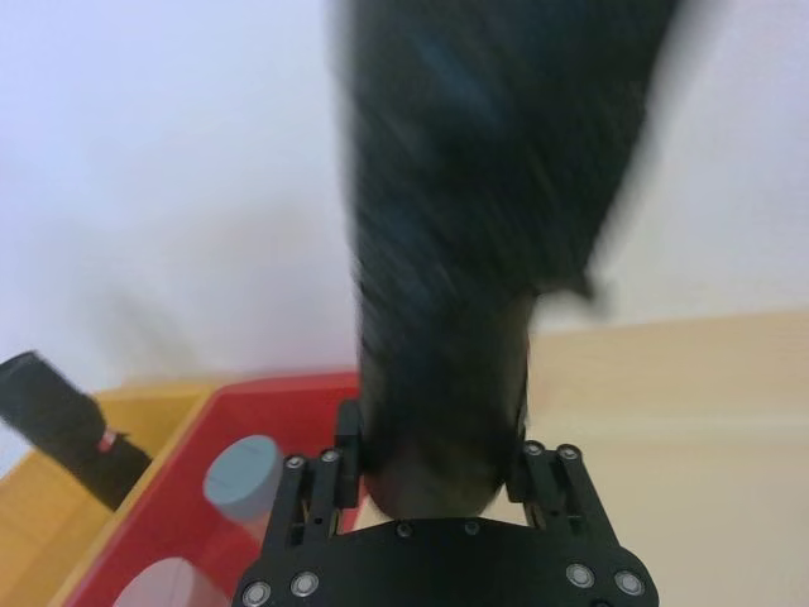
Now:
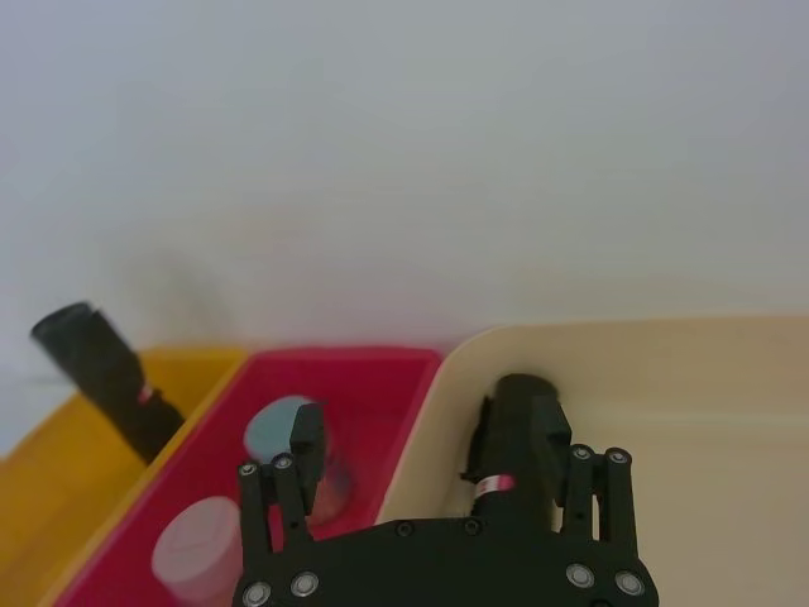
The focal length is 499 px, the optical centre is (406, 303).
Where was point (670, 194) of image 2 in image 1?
[718, 204]
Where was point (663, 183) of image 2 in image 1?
[710, 193]
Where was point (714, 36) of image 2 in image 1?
[784, 27]
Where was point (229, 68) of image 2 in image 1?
[236, 61]
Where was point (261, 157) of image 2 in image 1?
[269, 156]
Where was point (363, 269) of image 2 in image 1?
hidden
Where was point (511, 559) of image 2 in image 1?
on the gripper
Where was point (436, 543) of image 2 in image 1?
on the gripper
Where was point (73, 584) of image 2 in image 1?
out of view
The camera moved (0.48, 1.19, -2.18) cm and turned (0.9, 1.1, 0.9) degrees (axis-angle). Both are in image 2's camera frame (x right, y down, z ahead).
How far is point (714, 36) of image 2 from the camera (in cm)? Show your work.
Same point in image 1: (784, 27)
Lens distortion: small
Corrected for the turn = (784, 27) rotated by (-0.9, -1.1, -0.9) degrees = (762, 35)
Parallax in x = 762 - 714 = 48 px
Pixels from centre = 762 - 406 = 356 px
Depth = (focal length · move right - pixels from centre · move ahead) / parallax = (499 · 0.48 - 356 · (-2.18)) / 48 = (239.52 - (-776.08)) / 48 = 1015.6 / 48 = 21.2 cm
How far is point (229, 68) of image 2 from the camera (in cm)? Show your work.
Same point in image 1: (236, 61)
Lens distortion: small
Corrected for the turn = (236, 61) rotated by (-0.9, -1.1, -0.9) degrees = (223, 72)
Parallax in x = 223 - 229 = -6 px, too small to triangulate
Depth ≈ 30.3 cm
